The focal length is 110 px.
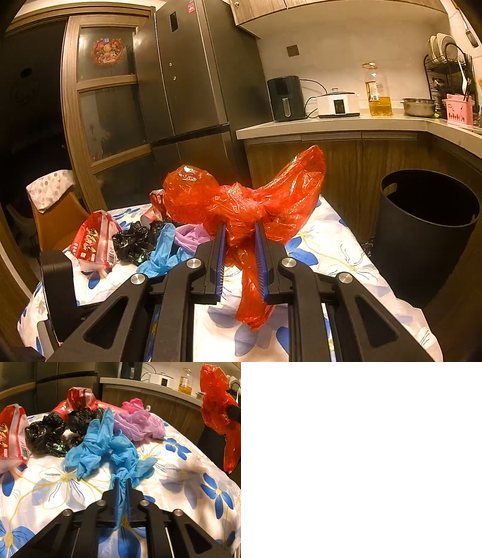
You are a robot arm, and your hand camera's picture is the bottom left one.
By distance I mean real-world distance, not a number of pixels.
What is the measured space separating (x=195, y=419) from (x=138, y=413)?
85.5 cm

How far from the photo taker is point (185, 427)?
0.807m

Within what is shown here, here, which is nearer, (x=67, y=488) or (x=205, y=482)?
(x=67, y=488)

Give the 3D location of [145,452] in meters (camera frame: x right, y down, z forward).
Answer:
(0.047, -0.013, 0.203)

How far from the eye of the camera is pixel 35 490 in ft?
0.356

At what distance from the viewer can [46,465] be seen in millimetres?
145

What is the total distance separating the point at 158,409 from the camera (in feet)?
2.552

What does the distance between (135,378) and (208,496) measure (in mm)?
1145

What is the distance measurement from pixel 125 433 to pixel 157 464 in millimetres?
77

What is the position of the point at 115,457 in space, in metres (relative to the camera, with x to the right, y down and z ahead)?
(-0.007, -0.003, 0.148)

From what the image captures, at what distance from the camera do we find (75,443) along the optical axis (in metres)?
0.177

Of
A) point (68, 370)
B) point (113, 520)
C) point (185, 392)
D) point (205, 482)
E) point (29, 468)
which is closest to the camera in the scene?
point (113, 520)

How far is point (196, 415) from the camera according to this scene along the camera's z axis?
0.716m

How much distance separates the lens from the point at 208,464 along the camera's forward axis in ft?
0.719

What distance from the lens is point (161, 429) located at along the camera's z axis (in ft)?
0.735

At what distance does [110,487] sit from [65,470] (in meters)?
0.072

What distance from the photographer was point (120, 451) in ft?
0.504

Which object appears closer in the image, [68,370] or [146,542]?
[146,542]

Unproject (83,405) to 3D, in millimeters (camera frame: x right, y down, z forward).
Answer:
(-79, -116, 205)

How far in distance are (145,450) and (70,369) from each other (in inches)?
34.47

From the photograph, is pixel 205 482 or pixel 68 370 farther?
pixel 68 370

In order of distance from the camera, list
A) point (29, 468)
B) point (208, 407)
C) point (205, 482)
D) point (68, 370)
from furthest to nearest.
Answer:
point (68, 370) → point (205, 482) → point (29, 468) → point (208, 407)

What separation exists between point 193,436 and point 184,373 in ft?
2.324
